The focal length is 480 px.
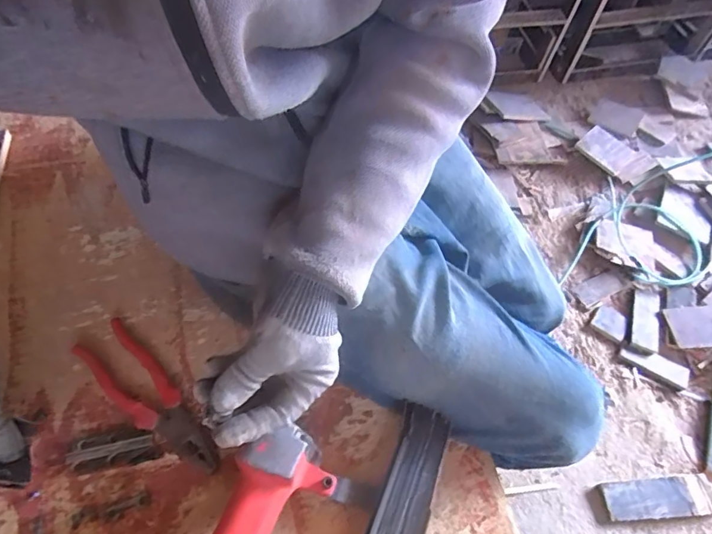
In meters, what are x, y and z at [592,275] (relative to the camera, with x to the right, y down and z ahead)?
(0.655, 0.024, 1.348)

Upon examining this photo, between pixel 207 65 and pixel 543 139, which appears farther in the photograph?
pixel 543 139

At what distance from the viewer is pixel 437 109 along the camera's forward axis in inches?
14.50

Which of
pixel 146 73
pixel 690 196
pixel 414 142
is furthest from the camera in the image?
pixel 690 196

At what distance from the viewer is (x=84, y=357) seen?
0.468 metres

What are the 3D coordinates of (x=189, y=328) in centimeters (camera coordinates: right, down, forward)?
(-18.2, 6.7, 51.3)

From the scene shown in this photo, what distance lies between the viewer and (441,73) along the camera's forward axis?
0.361 m

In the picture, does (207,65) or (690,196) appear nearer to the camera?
(207,65)

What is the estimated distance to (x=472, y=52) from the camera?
0.361 metres

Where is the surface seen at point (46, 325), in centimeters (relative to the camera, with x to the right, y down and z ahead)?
(-33.9, 6.4, 50.8)

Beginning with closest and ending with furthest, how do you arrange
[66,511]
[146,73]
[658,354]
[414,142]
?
[146,73] < [414,142] < [66,511] < [658,354]

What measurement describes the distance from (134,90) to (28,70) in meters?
0.049

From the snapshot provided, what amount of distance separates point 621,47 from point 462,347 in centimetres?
184.2

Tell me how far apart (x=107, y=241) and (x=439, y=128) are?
1.373ft

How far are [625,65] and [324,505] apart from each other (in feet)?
6.312

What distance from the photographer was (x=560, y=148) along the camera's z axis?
1549mm

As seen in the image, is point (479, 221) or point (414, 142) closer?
point (414, 142)

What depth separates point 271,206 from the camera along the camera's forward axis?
0.404 m

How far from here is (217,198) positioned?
39.6 centimetres

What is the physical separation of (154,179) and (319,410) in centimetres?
26.8

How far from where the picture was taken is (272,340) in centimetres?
33.2

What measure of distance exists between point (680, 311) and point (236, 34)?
1.403 metres

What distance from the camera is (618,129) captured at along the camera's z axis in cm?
161.4
